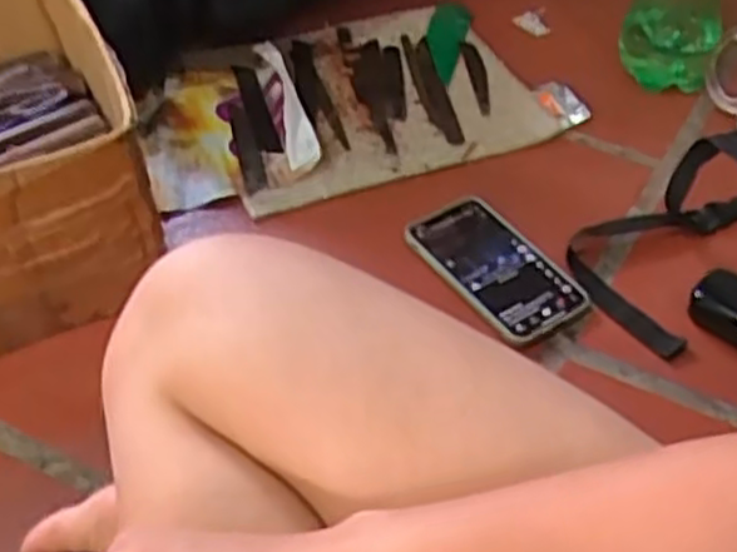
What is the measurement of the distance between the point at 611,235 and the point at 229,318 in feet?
1.395

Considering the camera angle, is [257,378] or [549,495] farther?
[257,378]

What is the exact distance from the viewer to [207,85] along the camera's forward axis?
3.104 ft

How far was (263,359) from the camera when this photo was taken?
1.395 feet

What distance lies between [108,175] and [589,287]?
0.368 m

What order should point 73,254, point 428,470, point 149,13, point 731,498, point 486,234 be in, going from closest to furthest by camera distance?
point 731,498
point 428,470
point 73,254
point 486,234
point 149,13

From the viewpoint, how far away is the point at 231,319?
434mm

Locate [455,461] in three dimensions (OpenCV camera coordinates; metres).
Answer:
(0.039, 0.082, 0.397)

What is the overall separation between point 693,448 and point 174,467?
0.756 ft

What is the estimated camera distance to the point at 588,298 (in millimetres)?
703

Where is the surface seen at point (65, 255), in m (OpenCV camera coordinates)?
(-0.214, -0.014, 0.682)

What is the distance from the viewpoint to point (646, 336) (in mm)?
680

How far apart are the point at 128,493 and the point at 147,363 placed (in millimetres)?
60

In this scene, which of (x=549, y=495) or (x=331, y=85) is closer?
(x=549, y=495)

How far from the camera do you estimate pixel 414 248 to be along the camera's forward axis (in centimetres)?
76.8

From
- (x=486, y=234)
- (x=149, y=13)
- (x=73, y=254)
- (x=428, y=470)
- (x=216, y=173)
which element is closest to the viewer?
(x=428, y=470)

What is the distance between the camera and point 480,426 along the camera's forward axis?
1.340 feet

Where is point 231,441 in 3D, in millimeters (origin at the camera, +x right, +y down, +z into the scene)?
(-62, 76, 425)

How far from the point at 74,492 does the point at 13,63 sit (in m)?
0.477

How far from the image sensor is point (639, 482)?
365 millimetres

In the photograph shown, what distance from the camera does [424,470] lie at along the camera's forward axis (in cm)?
39.8

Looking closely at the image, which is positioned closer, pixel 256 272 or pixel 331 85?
pixel 256 272

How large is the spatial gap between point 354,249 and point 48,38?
36.5cm
